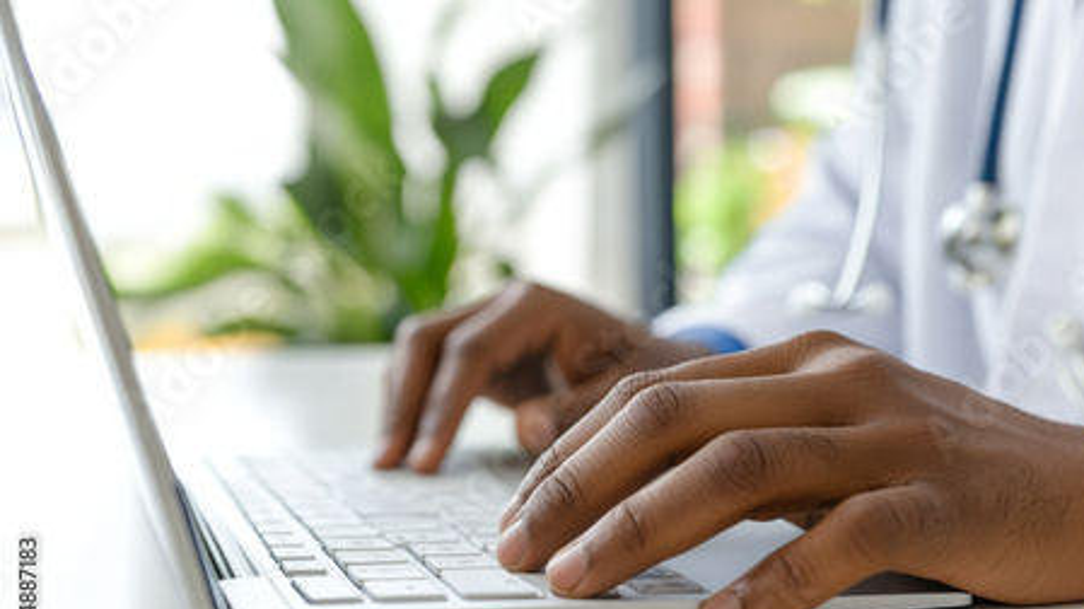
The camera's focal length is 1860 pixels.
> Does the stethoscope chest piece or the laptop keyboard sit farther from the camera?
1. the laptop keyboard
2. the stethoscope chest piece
2
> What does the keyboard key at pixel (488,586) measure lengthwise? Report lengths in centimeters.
3 centimeters.
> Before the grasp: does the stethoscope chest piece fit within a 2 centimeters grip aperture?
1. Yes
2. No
2
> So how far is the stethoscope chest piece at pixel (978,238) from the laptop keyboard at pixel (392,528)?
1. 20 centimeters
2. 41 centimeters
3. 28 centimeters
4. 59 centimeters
3
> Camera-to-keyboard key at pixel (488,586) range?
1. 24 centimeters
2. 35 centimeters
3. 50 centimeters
3
